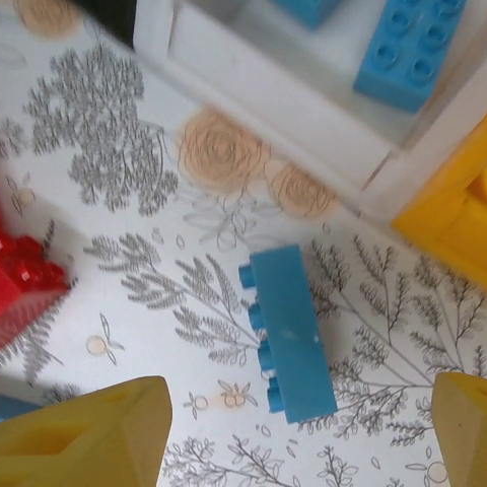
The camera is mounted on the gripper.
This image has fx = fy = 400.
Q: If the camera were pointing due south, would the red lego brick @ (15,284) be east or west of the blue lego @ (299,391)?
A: East
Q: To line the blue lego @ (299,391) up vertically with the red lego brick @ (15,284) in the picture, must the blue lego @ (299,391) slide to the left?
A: Yes
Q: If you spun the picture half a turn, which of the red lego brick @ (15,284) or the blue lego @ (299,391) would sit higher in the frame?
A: The blue lego
